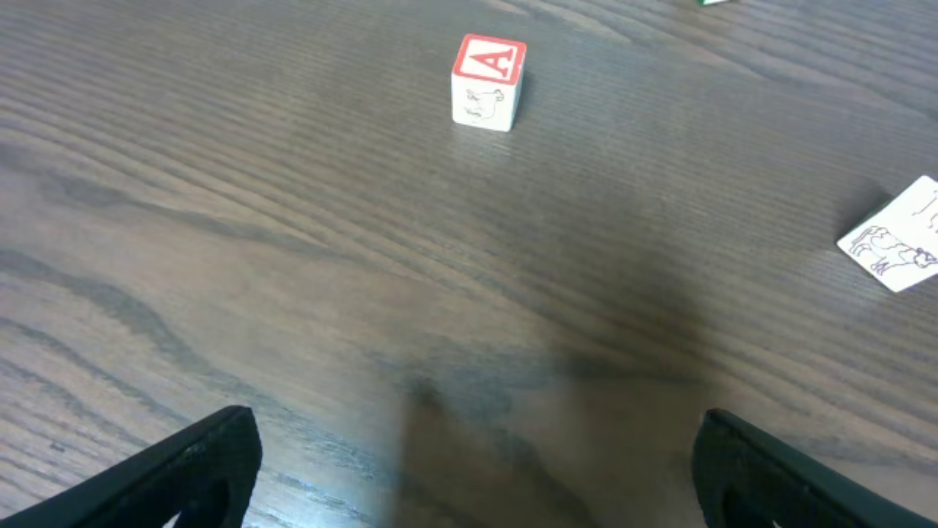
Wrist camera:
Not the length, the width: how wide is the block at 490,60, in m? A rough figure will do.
Approximately 0.03 metres.
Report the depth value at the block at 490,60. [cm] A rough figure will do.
Roughly 22 centimetres.
